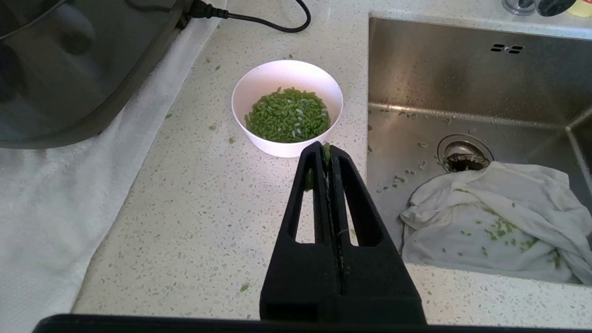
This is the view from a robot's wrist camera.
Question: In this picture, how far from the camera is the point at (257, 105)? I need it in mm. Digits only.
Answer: 374

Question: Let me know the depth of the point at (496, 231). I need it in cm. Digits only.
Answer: 50.1

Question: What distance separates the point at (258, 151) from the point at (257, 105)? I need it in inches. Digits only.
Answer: 2.3

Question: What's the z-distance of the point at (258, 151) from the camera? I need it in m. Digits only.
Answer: 0.364

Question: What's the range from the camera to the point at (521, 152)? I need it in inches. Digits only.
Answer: 24.0

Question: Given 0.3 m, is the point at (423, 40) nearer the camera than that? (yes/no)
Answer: No

